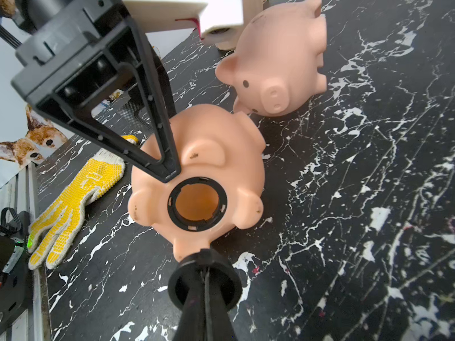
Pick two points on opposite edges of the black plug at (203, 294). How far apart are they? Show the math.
Physical size ~ 3.4 cm
Edge pixels: (168, 294), (241, 294)
Apparent size = 241 - 168 = 73 px
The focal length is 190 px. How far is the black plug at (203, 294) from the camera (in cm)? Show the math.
Distance from the camera = focal length * physical size / apparent size = 190 * 3.4 / 73 = 8.8 cm
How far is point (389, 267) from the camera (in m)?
0.131
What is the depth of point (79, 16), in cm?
8.9
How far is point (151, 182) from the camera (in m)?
0.126
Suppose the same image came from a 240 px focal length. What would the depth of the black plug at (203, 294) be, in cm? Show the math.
Distance from the camera = focal length * physical size / apparent size = 240 * 3.4 / 73 = 11.2 cm
